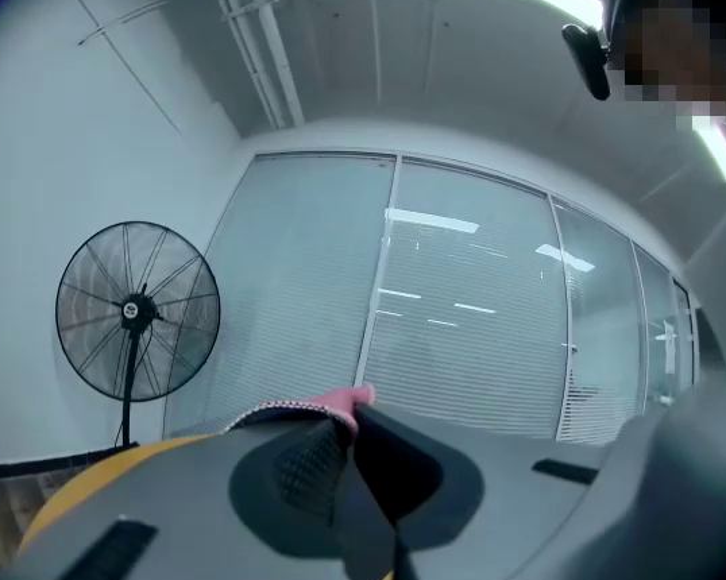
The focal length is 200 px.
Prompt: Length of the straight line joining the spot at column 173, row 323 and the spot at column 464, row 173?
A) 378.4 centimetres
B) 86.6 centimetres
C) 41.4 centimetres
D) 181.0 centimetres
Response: D

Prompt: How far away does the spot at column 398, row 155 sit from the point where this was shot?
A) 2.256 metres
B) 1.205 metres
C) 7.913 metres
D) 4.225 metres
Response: B

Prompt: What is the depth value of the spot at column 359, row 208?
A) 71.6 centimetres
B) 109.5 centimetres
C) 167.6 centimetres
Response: B

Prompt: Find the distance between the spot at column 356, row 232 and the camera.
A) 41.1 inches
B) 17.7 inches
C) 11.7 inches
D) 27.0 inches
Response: A

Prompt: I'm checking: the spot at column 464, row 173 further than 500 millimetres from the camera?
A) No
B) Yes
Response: B

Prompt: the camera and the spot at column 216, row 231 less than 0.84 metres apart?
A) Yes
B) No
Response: B

